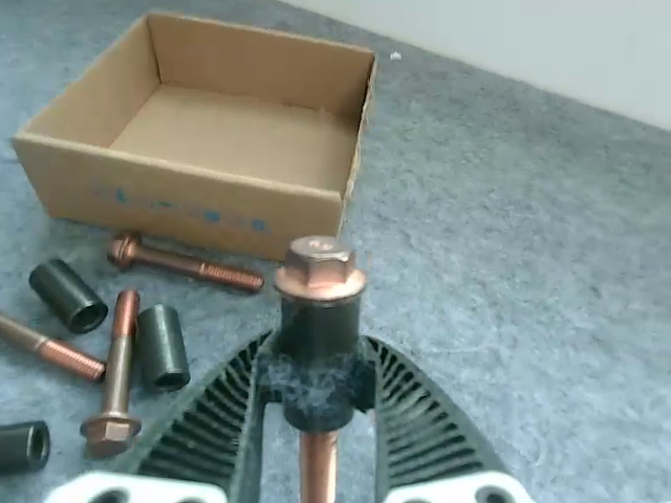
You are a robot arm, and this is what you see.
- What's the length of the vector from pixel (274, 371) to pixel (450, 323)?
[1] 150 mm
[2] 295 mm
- 1
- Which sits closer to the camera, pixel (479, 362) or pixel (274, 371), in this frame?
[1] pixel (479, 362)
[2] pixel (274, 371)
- 2
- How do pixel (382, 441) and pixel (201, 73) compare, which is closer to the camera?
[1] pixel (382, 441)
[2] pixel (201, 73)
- 1
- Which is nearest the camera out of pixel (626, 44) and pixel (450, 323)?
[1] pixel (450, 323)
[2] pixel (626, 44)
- 1
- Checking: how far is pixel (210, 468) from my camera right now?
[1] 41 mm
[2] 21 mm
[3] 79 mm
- 3
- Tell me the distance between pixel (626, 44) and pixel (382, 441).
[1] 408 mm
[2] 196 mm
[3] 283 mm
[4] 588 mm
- 1
